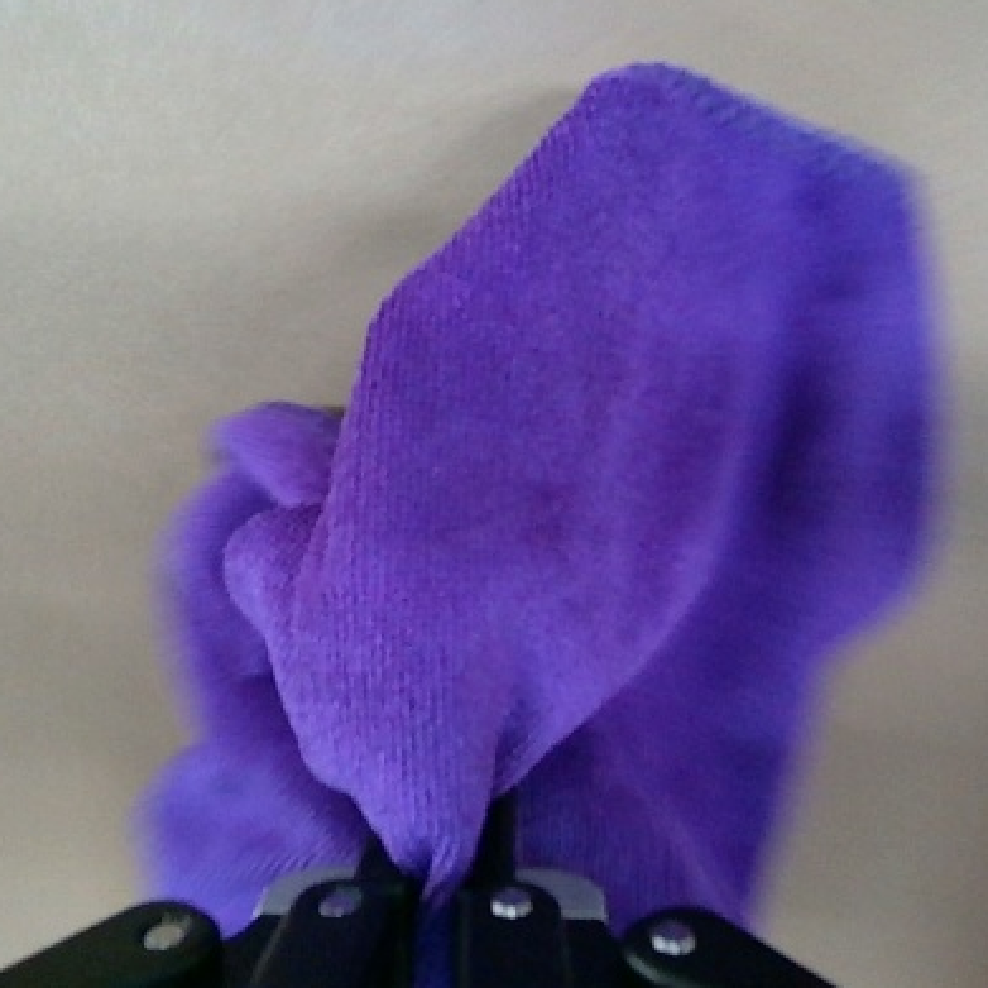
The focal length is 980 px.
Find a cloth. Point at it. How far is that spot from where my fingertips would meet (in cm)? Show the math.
Where the fingertips would meet: at (454, 832), depth ≈ 16.4 cm
Cloth: at (622, 473), depth ≈ 17.0 cm
Ahead = object depth - fingertip depth = 17.0 - 16.4 = 0.6 cm
Right of the fingertips ≈ 2.9 cm
Down from the fingertips ≈ -6.0 cm
Total distance = sqrt(ahead^2 + right^2 + down^2) = sqrt(0.6^2 + 2.9^2 + (-6.0)^2) = 6.7 cm
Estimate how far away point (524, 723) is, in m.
0.155
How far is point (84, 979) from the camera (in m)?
0.103
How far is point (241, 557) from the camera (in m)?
0.173
